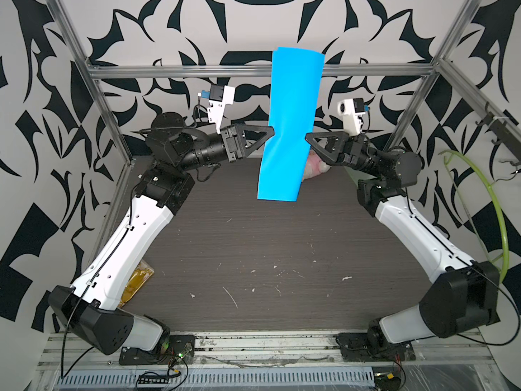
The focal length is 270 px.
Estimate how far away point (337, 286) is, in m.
0.867
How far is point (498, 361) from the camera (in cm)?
73.8
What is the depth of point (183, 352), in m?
0.739
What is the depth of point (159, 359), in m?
0.669
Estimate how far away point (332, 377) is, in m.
0.718
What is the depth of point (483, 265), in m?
0.439
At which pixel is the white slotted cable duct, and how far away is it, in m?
(86, 380), 0.708 m
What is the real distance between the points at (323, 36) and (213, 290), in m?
0.881
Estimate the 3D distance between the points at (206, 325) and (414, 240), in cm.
61.2
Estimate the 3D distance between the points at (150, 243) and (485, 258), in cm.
82.7
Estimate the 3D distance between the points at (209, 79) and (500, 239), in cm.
96.1
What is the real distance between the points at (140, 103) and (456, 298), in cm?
107.9
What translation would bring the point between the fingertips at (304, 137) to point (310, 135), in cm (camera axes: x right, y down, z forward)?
1.1, -0.4, -0.2
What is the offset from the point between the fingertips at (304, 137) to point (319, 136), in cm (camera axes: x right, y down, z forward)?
3.0, -0.1, -0.1
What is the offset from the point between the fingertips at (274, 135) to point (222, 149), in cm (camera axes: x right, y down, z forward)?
-10.2, 3.1, -2.9
